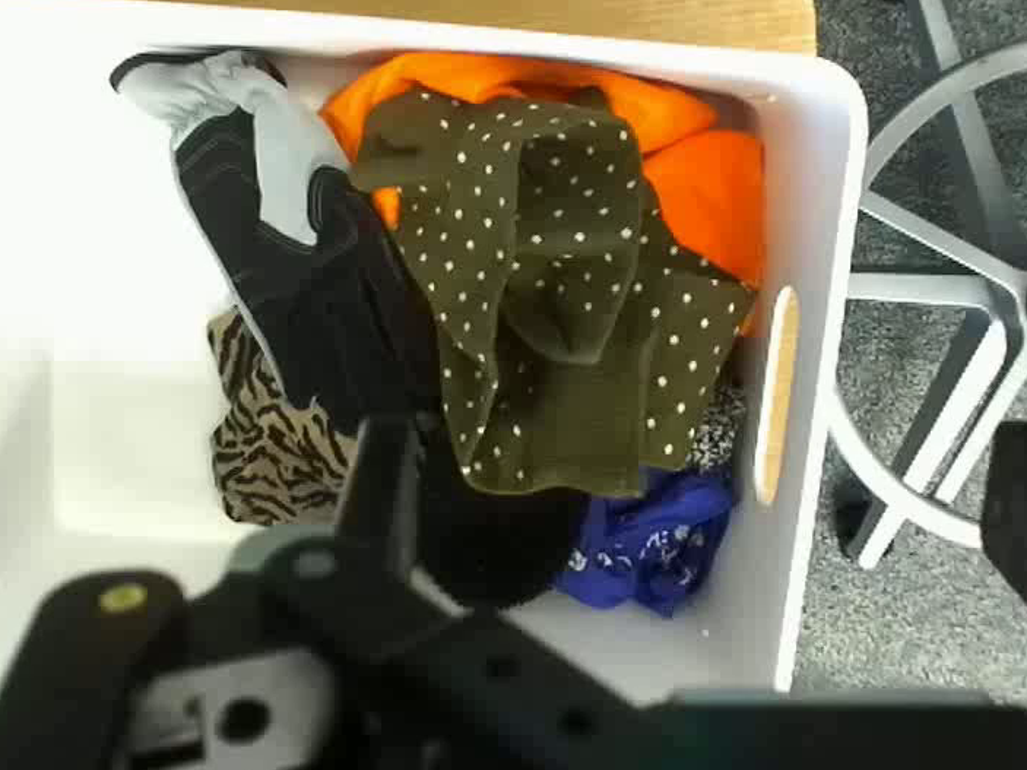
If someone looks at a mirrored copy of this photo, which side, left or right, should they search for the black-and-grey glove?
right
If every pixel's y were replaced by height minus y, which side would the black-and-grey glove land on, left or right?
left
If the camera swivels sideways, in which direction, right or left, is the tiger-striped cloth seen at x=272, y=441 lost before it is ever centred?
right
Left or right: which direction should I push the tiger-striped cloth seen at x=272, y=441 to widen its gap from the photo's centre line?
left
